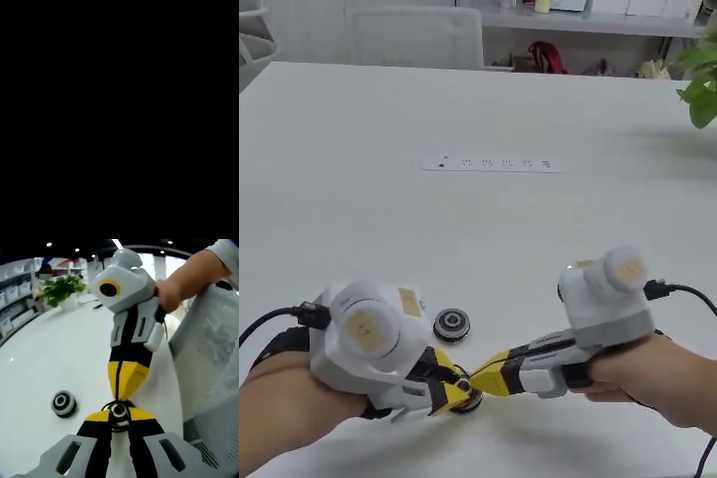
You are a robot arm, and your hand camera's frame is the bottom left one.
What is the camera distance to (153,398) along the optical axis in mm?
148

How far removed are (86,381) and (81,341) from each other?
153mm

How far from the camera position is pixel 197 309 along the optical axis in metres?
0.168

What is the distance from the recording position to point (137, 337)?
0.387ft

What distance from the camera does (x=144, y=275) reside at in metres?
0.100

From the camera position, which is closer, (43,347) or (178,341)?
(178,341)

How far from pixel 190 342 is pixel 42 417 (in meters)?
0.336

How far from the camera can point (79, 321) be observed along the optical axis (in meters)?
0.436

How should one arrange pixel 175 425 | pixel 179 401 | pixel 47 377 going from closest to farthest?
pixel 175 425 < pixel 179 401 < pixel 47 377

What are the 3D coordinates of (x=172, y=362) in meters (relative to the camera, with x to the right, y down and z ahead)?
(0.111, 0.008, 0.201)

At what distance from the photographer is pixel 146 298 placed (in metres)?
0.116

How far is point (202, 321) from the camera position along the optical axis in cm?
16.5

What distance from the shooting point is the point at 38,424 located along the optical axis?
11.3cm

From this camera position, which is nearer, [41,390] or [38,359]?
[41,390]

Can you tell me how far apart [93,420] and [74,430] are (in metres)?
0.074

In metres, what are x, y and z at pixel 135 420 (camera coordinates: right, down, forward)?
(0.014, 0.053, 0.079)

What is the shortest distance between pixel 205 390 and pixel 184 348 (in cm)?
11.6

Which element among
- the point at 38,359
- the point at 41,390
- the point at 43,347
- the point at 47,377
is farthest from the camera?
the point at 43,347

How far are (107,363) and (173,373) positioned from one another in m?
0.133

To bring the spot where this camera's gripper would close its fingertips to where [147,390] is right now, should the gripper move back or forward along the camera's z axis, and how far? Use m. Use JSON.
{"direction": "forward", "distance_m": 0.046}

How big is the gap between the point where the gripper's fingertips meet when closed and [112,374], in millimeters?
46

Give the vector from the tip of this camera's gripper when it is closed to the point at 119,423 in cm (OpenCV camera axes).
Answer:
(-0.1, 1.8, -0.1)

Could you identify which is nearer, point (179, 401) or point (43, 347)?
point (179, 401)

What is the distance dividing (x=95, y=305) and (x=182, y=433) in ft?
2.491

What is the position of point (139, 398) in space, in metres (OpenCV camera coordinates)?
(0.031, 0.061, 0.151)

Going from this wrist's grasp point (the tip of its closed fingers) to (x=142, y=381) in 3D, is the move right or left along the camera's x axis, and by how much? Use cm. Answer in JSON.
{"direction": "right", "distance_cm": 2.5}

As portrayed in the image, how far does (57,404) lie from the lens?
0.415 feet
